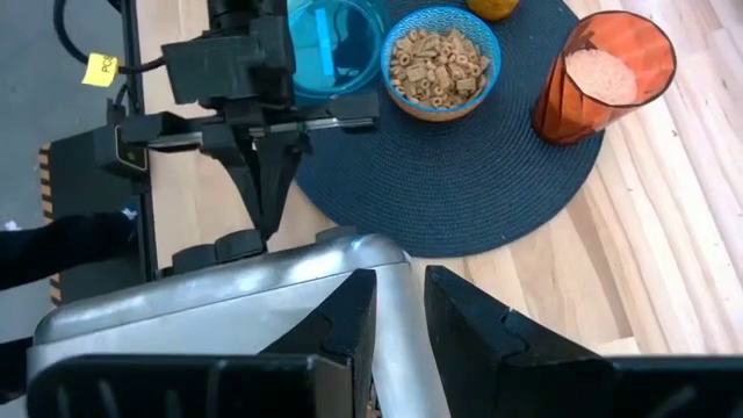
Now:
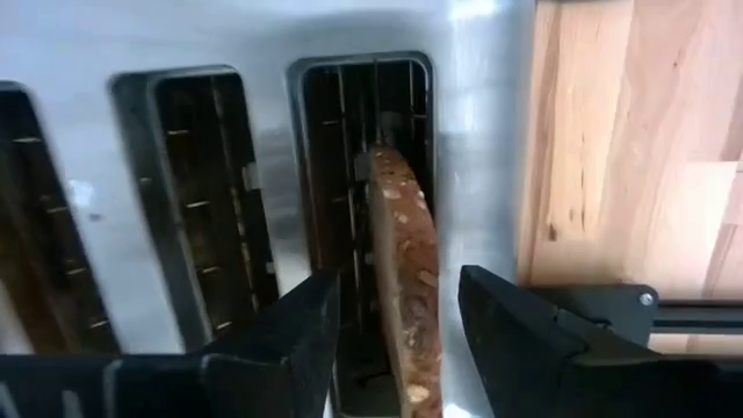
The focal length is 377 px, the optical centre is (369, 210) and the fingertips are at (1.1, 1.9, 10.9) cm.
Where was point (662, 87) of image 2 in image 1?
[551, 293]
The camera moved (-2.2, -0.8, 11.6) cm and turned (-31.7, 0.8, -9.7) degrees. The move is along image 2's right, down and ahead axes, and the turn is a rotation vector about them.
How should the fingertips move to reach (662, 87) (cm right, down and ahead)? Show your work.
Match in image 1: (551, 293)
Lens distortion: small
Corrected for the turn = (551, 293) rotated by (31.7, -0.8, 9.7) degrees = (548, 110)
Disparity in x = 548 − 662 = -114 px
Pixels from centre = 548 − 369 = 179 px
Depth = (focal length × move right − pixels from centre × move ahead) ÷ disparity = (377 × (-2.2) − 179 × 11.6) ÷ (-114) = (-829.4 − 2076.4) ÷ (-114) = -2905.8 ÷ (-114) = 25.5 cm
Right of the camera ≈ 20.2 cm
Down from the camera ≈ -8.5 cm
From the fingertips = (right, down, depth) − fingertips = (20.2, -8.5, 25.5) − (1.1, 1.9, 10.9) = (19.1, -10.4, 14.6) cm
Is that point where the fingertips would close? no
